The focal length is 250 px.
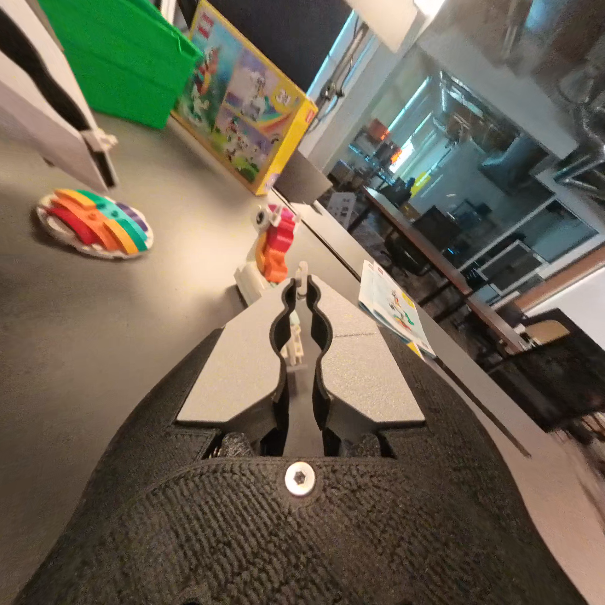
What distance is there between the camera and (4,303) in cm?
12.1

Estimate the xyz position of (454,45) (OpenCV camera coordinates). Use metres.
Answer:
(2.198, -3.712, 3.662)

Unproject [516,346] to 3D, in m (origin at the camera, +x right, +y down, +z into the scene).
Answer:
(1.516, 0.312, 1.800)

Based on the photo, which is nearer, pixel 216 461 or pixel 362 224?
pixel 216 461

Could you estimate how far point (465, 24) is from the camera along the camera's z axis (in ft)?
11.67

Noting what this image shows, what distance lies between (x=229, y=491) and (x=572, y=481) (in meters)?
0.64

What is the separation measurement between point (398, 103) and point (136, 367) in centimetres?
651.9

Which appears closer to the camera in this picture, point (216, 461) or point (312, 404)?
point (216, 461)

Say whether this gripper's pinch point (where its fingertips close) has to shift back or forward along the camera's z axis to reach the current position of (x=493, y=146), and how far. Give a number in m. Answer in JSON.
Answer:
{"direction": "forward", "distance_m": 4.614}

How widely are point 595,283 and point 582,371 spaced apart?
540.7cm

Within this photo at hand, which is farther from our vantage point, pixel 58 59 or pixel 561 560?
pixel 561 560

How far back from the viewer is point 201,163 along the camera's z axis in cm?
35.4

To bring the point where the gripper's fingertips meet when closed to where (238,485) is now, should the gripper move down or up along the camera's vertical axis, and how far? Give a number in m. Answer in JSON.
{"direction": "down", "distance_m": 0.049}

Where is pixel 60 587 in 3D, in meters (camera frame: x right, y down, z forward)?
(-0.038, 0.045, 0.040)

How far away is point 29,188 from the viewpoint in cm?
16.7

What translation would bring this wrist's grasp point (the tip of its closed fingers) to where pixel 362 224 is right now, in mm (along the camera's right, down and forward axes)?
(1135, -1453, 4620)

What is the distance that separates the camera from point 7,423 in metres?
0.10

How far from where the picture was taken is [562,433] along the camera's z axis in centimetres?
237.8

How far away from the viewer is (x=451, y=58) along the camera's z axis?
3.72m

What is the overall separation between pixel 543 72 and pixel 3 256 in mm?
5496

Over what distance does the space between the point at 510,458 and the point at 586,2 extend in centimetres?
460.9

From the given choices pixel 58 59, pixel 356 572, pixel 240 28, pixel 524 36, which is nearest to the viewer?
pixel 356 572

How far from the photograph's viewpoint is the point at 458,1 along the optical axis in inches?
133.31

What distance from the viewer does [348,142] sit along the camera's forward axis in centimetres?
484.5

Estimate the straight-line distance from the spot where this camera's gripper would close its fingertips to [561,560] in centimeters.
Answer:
39.3

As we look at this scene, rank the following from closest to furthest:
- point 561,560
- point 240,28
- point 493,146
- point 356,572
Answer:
point 356,572 → point 561,560 → point 240,28 → point 493,146

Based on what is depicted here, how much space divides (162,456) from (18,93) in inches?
6.25
